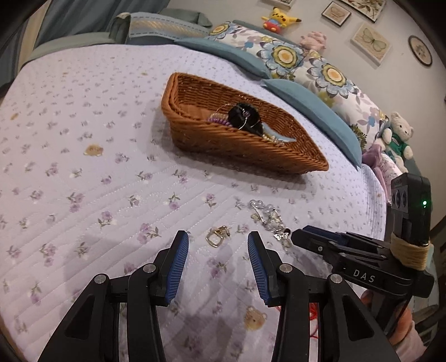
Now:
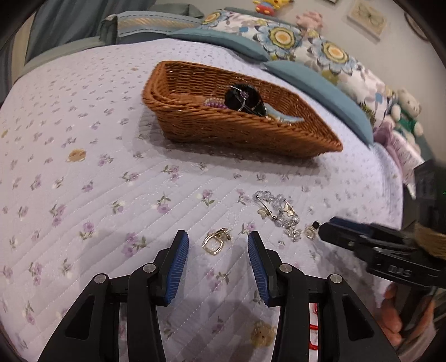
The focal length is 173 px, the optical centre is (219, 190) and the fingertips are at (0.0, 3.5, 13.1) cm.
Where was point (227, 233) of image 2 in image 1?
[227, 230]
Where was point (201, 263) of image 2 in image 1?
[204, 253]
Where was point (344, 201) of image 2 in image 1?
[327, 215]
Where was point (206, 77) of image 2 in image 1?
[213, 92]
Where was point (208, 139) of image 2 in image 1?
[212, 150]
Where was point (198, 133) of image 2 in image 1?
[204, 144]
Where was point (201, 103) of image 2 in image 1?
[208, 117]
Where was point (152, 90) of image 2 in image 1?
[170, 102]
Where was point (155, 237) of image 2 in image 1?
[166, 228]
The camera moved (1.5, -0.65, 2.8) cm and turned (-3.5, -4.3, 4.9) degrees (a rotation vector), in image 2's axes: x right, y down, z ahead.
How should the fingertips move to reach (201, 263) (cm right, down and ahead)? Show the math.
Match in image 1: (204, 253)
Lens distortion: small
Corrected for the turn = (204, 253) rotated by (3.5, 4.3, -4.9) degrees = (222, 242)
Parallax in x = 222 - 201 = 21 px
Pixels from centre = 222 - 219 = 3 px
Depth = (focal length * move right - pixels from centre * move ahead) / parallax = (173 * 1.5 - 3 * 2.8) / 21 = (259.5 - 8.4) / 21 = 251.1 / 21 = 12.0 cm
Right of the camera ~ -1.3 cm
Down from the camera ~ 5.5 cm
From the fingertips = (right, down, depth) - fingertips = (-1.3, 5.5, 12.0) - (0.0, 3.5, 13.1) = (-1.3, 2.0, -1.1) cm
Would closing now pinch that exact spot? maybe
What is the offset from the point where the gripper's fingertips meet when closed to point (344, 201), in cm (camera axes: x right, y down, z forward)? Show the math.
Match in image 1: (327, 215)
Lens distortion: too large to triangulate
Estimated depth ~ 22.3 cm
Right of the camera ~ 20.2 cm
Down from the camera ~ 1.8 cm
From the fingertips = (right, down, depth) - fingertips = (20.2, 1.8, 22.3) - (0.0, 3.5, 13.1) = (20.2, -1.7, 9.2) cm
Would closing now pinch that exact spot? no
